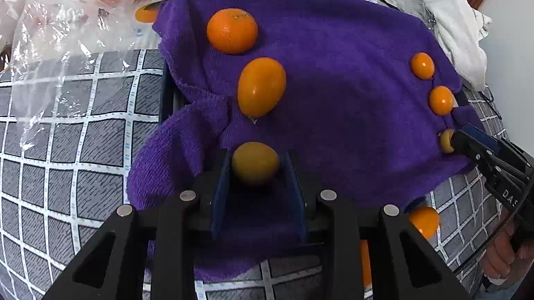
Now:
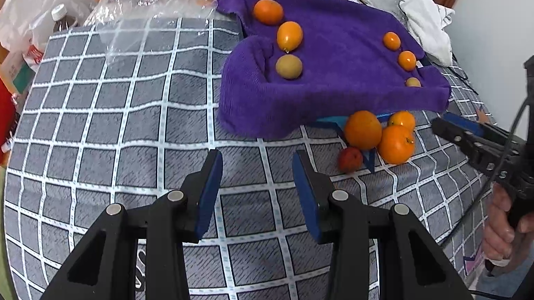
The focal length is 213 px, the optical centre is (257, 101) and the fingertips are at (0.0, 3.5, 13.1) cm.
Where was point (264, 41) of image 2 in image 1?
[211, 106]
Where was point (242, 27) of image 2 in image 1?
[173, 82]
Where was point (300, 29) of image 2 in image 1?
[281, 71]
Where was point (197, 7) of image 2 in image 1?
[134, 24]
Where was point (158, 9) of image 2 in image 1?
[77, 38]
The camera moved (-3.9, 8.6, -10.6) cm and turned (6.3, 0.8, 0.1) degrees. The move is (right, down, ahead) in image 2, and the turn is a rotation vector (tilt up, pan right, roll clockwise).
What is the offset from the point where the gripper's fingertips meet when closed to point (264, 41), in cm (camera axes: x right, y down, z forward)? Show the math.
Same point in image 1: (211, 106)
Lens distortion: small
Corrected for the turn = (211, 106) rotated by (-6.3, -0.8, -0.1) degrees = (207, 130)
Parallax in y = 130 - 41 = 89 px
Pixels from centre = 130 - 101 = 29 px
Depth = (focal length × move down - pixels from centre × move ahead) / parallax = (213 × 8.6 - 29 × (-10.6)) / 89 = (1831.8 - (-307.4)) / 89 = 2139.2 / 89 = 24.0 cm
Right of the camera = (x - centre x) × depth / focal length = (264 - 257) × 24.0 / 213 = 0.8 cm
Down from the camera = (y - centre y) × depth / focal length = (41 - 101) × 24.0 / 213 = -6.8 cm
Offset = (right, down, depth) - fingertips = (0.8, -6.8, 24.0) - (0.0, 3.5, 13.1) = (0.8, -10.3, 10.9) cm
Between the fingers? no
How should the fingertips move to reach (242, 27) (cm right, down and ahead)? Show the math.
Same point in image 1: (173, 82)
Lens distortion: small
Corrected for the turn = (173, 82) rotated by (-6.3, -0.8, -0.1) degrees = (170, 106)
Parallax in y = 106 - 27 = 79 px
Pixels from centre = 106 - 101 = 5 px
Depth = (focal length × move down - pixels from centre × move ahead) / parallax = (213 × 8.6 - 5 × (-10.6)) / 79 = (1831.8 - (-53)) / 79 = 1884.8 / 79 = 23.9 cm
Right of the camera ≈ -1.7 cm
Down from the camera ≈ -8.6 cm
Offset = (right, down, depth) - fingertips = (-1.7, -8.6, 23.9) - (0.0, 3.5, 13.1) = (-1.7, -12.1, 10.8) cm
Between the fingers? no
